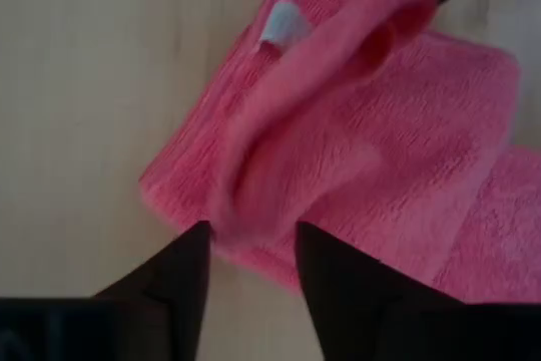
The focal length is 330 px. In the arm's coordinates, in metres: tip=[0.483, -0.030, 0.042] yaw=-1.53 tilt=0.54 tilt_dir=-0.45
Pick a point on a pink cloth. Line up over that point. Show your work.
Pink cloth: at (341, 135)
Going straight down, the gripper lands at: (240, 237)
Offset right in the picture ≈ 0.047 m
Offset up in the picture ≈ 0.044 m
Picture right, in the arm's axes = (cos(yaw), sin(yaw)) = (cos(-1.53), sin(-1.53)) = (0.041, -0.999)
Picture up, in the arm's axes = (-sin(yaw), cos(yaw)) = (0.999, 0.041)
Move = offset right × picture right + offset up × picture up = 0.047 × (0.041, -0.999) + 0.044 × (0.999, 0.041) = (0.046, -0.045) m
Goal = tip + move = (0.483, -0.030) + (0.046, -0.045) = (0.529, -0.075) m
Distance to move = √(0.046² + (-0.045)²) = 0.064 m
Already lined up (within 0.02 m)? 0.064 ≥ 0.02, so no
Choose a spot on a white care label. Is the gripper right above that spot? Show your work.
White care label: at (288, 26)
Going straight down, the gripper lands at: (240, 237)
Offset right in the picture ≈ 0.021 m
Offset up in the picture ≈ 0.090 m
Picture right, in the arm's axes = (cos(yaw), sin(yaw)) = (cos(-1.53), sin(-1.53)) = (0.041, -0.999)
Picture up, in the arm's axes = (-sin(yaw), cos(yaw)) = (0.999, 0.041)
Move = offset right × picture right + offset up × picture up = 0.021 × (0.041, -0.999) + 0.090 × (0.999, 0.041) = (0.091, -0.017) m
Goal = tip + move = (0.483, -0.030) + (0.091, -0.017) = (0.574, -0.047) m
Distance to move = √(0.091² + (-0.017)²) = 0.093 m
Lined up (within 0.02 m)? 0.093 ≥ 0.02, so no
